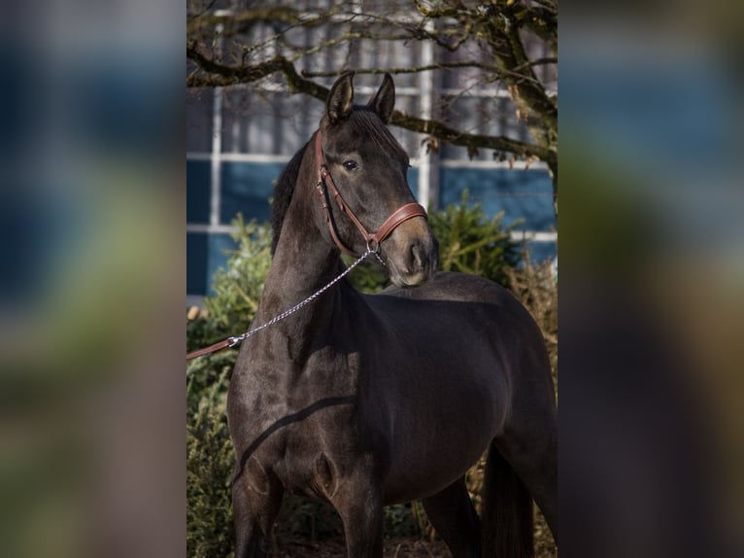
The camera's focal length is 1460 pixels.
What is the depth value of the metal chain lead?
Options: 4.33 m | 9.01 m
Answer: 4.33 m
